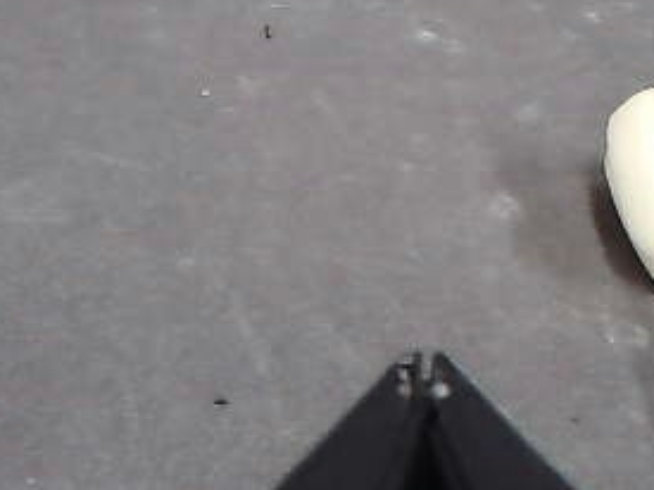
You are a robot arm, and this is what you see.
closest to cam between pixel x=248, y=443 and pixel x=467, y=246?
Pixel x=248, y=443
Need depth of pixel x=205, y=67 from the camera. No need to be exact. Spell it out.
Forty-six centimetres
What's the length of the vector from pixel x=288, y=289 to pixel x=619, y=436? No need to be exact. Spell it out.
Eleven centimetres
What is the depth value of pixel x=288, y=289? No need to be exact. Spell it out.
Thirty-four centimetres
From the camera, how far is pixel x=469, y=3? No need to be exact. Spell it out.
Fifty-five centimetres
